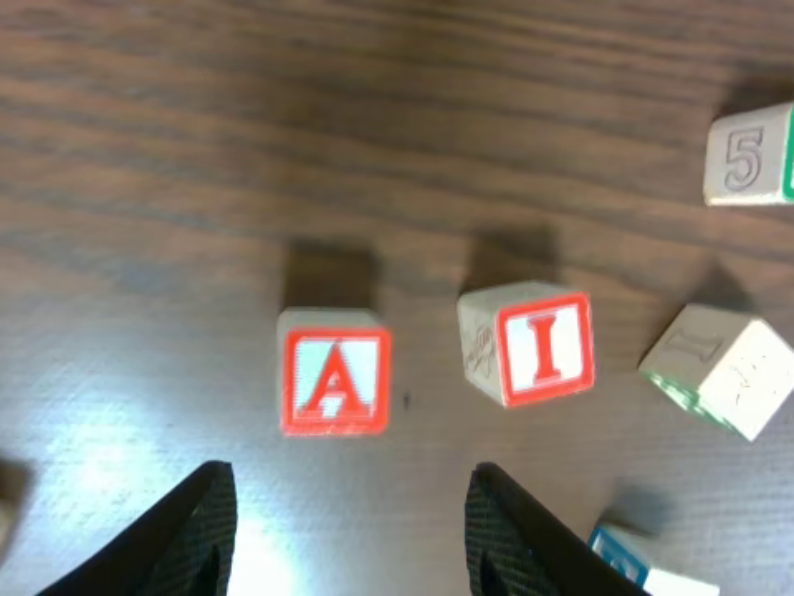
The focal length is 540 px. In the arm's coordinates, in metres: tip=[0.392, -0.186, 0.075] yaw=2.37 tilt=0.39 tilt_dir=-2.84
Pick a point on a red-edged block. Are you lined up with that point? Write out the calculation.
Red-edged block: at (336, 356)
Spot straight below the gripper: (305, 399)
Gap right in the picture ≈ 0.009 m
Gap up in the picture ≈ 0.011 m
Picture right, in the arm's axes = (cos(yaw), sin(yaw)) = (cos(2.37), sin(2.37)) = (-0.717, 0.697)
Picture up, in the arm's axes = (-sin(yaw), cos(yaw)) = (-0.697, -0.717)
Move = gap right × picture right + gap up × picture up = 0.009 × (-0.717, 0.697) + 0.011 × (-0.697, -0.717) = (-0.014, -0.002) m
Target = tip + move = (0.392, -0.186) + (-0.014, -0.002) = (0.378, -0.188) m
Distance to move = √((-0.014)² + (-0.002)²) = 0.014 m
Lined up (within 0.02 m)? 0.014 < 0.02, so yes
